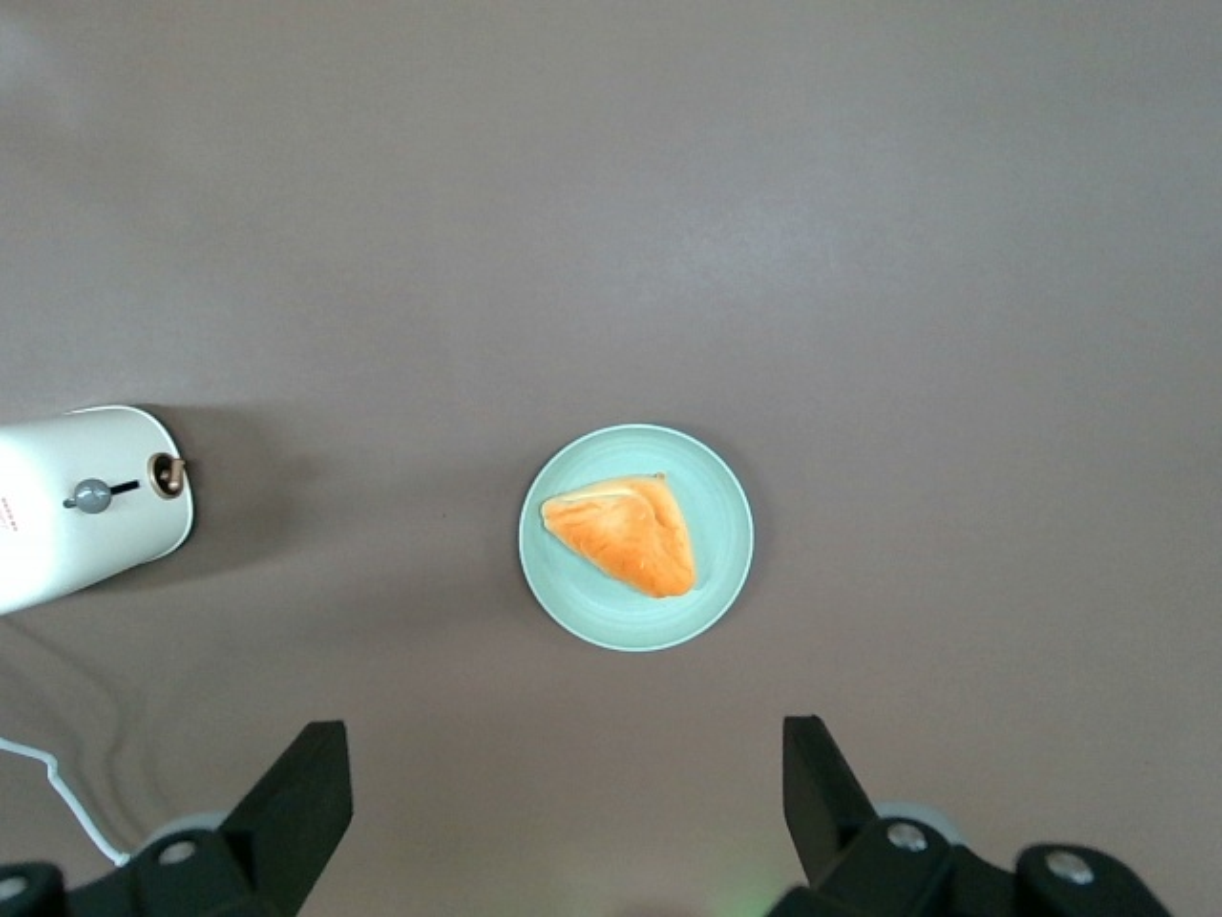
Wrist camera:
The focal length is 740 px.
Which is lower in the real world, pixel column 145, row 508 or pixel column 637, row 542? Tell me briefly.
It's pixel column 637, row 542.
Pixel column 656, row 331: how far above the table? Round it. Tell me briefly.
Its height is 0 cm.
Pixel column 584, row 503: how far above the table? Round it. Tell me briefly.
Its height is 3 cm.
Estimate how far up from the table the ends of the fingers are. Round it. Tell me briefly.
The drop is 48 cm.
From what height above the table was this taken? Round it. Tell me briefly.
The camera is at 63 cm.
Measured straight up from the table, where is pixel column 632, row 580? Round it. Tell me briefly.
It's 3 cm up.
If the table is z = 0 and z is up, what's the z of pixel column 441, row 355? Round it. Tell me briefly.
It's 0 cm up.
